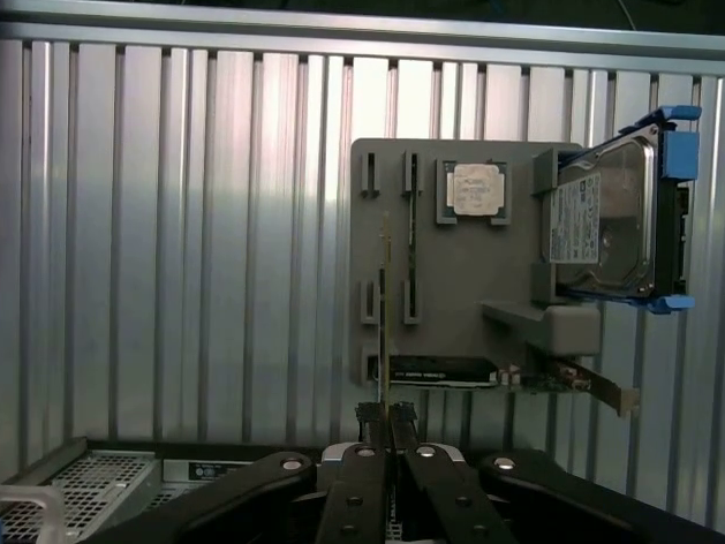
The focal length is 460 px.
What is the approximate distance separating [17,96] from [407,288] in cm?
37.8

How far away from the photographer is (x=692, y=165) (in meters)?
0.251

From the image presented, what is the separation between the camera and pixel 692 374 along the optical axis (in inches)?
16.50

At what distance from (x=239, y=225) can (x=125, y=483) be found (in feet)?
0.734

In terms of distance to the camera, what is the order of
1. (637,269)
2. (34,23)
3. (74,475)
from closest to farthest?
(637,269) → (74,475) → (34,23)

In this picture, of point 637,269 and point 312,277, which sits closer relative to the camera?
point 637,269

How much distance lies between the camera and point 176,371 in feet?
1.313

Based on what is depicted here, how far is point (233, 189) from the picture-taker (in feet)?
1.316

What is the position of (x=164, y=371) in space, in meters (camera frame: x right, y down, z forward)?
(-0.176, 0.089, 0.400)

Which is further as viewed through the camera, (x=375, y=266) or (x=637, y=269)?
(x=375, y=266)

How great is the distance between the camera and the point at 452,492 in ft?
0.284

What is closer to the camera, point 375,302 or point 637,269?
point 637,269

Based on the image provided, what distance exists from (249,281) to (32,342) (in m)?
0.199

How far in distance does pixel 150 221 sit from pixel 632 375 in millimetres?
460

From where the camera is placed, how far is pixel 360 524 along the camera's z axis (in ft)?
0.247

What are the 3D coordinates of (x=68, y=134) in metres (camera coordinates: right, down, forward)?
(-0.259, -0.121, 0.396)

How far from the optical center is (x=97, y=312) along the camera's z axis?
1.305 feet

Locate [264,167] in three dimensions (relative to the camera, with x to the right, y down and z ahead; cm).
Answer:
(-8.7, -9.2, 40.2)

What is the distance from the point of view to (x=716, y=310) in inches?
16.54

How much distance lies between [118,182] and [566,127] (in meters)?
0.404

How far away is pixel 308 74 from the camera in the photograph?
0.405m

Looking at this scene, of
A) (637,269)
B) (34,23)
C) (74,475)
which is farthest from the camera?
(34,23)

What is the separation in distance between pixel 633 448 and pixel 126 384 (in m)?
0.468
